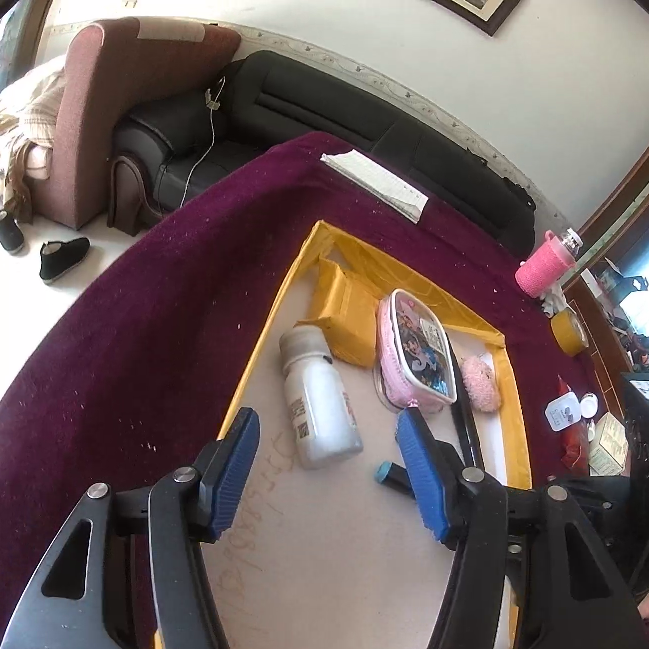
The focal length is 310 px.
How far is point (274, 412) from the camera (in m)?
0.166
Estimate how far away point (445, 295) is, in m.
0.267
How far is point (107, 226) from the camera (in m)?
1.016
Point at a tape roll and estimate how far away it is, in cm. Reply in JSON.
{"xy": [567, 327], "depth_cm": 50.0}
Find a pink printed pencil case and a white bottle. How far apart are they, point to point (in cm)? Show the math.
Pink printed pencil case: pixel (412, 339), depth ≈ 21.4 cm
White bottle: pixel (320, 411), depth ≈ 14.5 cm
Offset across the image ≈ 7.3 cm
Depth offset = 21.4 - 14.5 = 6.9 cm
Distance = sqrt(offset across the image^2 + depth offset^2) = sqrt(7.3^2 + 6.9^2) = 10.0 cm
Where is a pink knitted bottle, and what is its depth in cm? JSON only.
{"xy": [547, 264], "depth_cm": 50.0}
